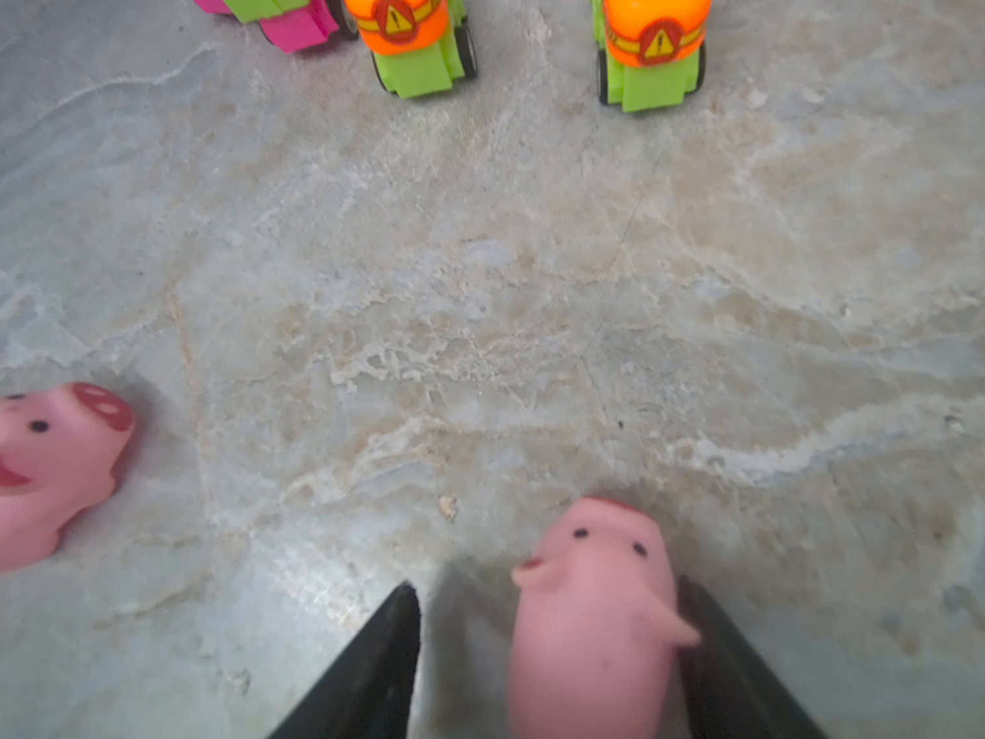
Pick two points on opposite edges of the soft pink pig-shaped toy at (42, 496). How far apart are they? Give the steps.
Physical size ≈ 4.0 cm
Endpoints: (42, 392), (42, 558)
Apparent size = 558 - 392 = 166 px
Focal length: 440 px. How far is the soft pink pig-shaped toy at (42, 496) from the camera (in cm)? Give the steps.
Distance from the camera = focal length · physical size / apparent size = 440 · 4.0 / 166 = 10.6 cm
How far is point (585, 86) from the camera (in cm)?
14.0
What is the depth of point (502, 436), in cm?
11.3
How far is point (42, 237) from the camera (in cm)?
14.6
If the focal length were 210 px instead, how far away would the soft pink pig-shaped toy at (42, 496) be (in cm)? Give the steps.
Distance from the camera = focal length · physical size / apparent size = 210 · 4.0 / 166 = 5.1 cm
